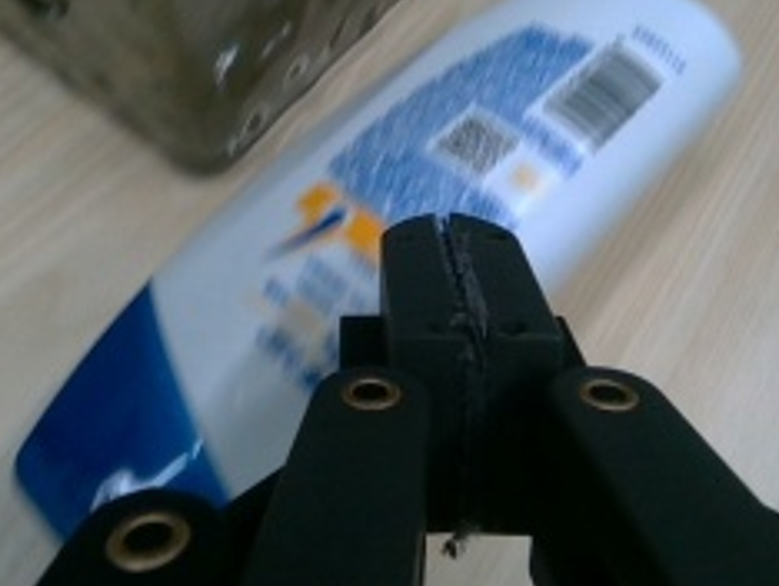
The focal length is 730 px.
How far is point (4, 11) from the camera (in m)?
0.17
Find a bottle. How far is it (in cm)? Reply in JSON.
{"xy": [534, 118], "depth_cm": 15.0}
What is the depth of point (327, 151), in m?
0.15
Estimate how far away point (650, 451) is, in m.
0.06
